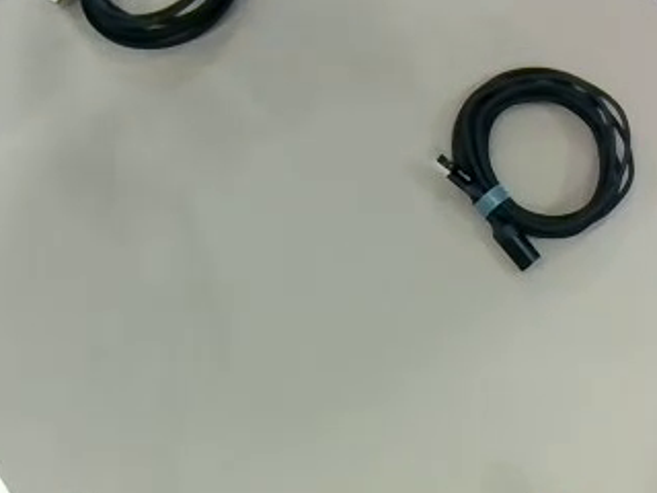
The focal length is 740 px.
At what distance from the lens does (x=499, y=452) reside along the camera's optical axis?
1.473ft

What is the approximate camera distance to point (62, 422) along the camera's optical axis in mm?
440

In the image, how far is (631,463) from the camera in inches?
17.75

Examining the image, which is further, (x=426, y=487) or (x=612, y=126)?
(x=612, y=126)

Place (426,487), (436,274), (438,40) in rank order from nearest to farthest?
1. (426,487)
2. (436,274)
3. (438,40)

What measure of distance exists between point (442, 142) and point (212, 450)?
252 mm

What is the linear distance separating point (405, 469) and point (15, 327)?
10.53 inches

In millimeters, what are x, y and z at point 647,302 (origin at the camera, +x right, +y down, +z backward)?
(219, 35, -478)

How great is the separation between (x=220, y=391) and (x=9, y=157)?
0.724 ft

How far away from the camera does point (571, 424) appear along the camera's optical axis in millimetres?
456

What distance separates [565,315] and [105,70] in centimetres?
35.6

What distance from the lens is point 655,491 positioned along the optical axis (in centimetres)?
44.7

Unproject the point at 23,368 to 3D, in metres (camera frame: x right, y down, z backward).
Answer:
(-0.197, 0.076, -0.447)

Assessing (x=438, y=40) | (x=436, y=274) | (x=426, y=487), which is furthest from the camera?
(x=438, y=40)

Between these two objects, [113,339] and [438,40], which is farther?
[438,40]

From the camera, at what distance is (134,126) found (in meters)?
0.491

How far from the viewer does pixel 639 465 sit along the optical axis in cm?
45.1

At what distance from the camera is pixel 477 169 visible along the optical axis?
0.478 metres

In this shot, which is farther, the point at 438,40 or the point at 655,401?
the point at 438,40

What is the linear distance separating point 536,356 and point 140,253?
265mm

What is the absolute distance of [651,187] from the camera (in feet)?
1.637

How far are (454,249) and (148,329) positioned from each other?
0.203 meters

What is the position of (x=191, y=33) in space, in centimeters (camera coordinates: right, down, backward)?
(-9.3, -15.0, -50.1)
